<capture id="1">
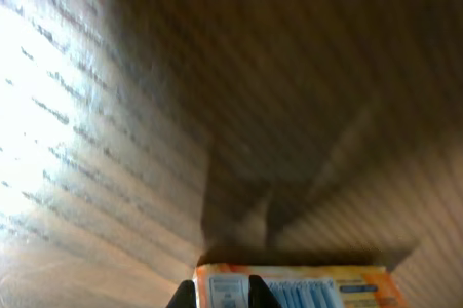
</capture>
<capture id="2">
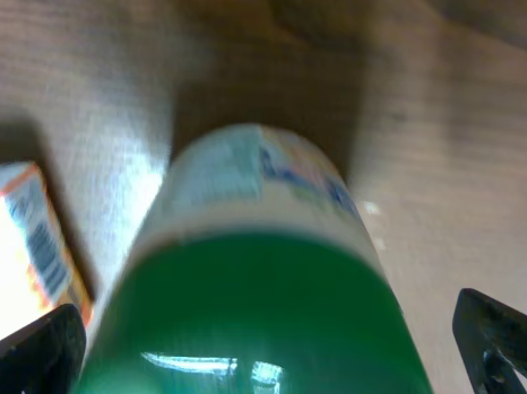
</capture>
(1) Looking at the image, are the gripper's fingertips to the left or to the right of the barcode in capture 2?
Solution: Right.
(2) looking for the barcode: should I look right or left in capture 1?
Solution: Right.
